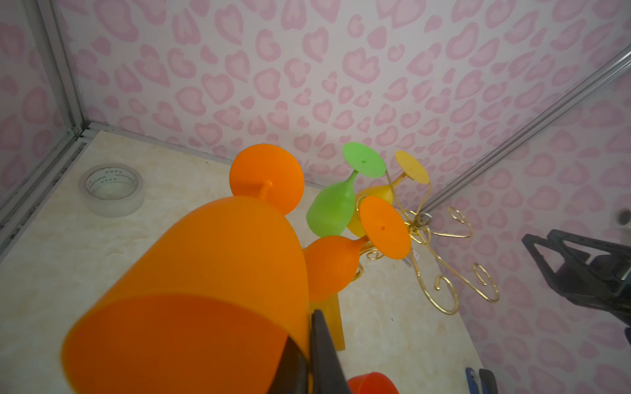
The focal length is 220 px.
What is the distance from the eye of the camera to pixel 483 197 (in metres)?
0.805

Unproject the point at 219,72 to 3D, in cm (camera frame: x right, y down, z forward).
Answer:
(-20.4, -27.1, 51.4)

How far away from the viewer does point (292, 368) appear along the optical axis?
0.064 metres

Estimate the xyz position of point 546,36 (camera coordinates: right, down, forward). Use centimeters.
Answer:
(57.3, -35.9, 52.8)

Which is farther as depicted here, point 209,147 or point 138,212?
point 209,147

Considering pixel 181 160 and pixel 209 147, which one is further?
pixel 209 147

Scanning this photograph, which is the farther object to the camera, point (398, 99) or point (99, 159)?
point (398, 99)

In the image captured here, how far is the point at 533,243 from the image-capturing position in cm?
34.2

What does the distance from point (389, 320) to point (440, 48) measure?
0.659 meters

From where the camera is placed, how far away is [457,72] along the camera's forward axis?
571 mm

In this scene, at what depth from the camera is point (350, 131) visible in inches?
26.33

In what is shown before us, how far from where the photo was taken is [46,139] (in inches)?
19.17

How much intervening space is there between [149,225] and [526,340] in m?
1.039

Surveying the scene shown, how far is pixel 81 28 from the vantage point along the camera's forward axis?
0.428 meters

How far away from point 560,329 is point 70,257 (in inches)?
44.37

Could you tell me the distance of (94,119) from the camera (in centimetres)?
56.1

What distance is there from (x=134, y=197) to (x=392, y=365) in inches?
26.75
